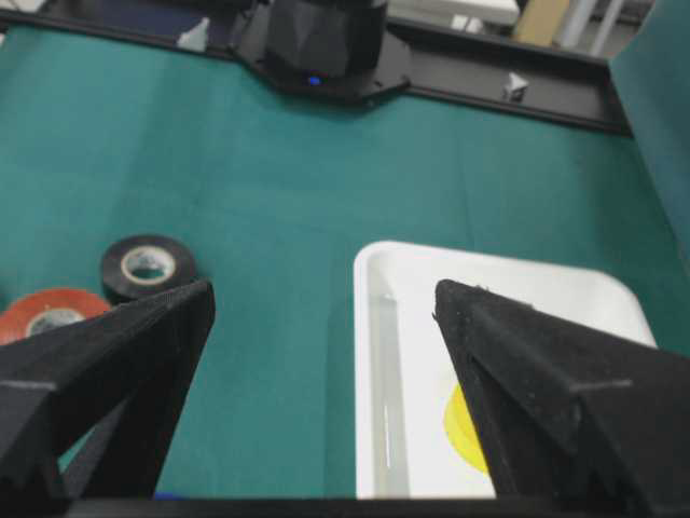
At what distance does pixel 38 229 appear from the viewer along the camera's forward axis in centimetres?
50.5

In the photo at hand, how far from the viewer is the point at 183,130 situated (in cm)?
62.4

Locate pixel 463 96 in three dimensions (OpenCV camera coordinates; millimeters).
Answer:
(129, -185, 752)

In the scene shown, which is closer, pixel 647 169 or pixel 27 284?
pixel 27 284

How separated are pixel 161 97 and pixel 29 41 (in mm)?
150

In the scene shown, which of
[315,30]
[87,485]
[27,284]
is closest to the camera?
[87,485]

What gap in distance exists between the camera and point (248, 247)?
534 millimetres

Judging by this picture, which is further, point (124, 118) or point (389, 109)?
point (389, 109)

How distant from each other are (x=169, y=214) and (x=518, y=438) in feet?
1.505

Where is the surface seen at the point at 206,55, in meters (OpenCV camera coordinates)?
(-0.140, -0.219, 0.720)

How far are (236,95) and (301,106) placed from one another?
0.209 ft

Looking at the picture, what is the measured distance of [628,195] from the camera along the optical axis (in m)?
0.696

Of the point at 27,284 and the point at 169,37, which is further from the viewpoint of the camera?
the point at 169,37

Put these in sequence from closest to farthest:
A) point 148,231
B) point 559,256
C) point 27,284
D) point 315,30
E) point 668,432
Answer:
point 668,432 → point 27,284 → point 148,231 → point 559,256 → point 315,30

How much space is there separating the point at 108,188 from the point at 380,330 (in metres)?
0.242

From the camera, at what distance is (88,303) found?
0.447 m

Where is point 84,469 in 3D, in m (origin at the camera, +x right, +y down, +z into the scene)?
(-0.044, 0.034, 0.118)

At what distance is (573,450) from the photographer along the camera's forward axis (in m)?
0.087

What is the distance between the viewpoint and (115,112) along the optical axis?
623 millimetres

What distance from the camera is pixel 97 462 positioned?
0.119 meters

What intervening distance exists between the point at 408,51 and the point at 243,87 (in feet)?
0.651

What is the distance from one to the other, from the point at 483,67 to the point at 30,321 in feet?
1.975

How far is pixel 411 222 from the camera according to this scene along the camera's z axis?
594 mm
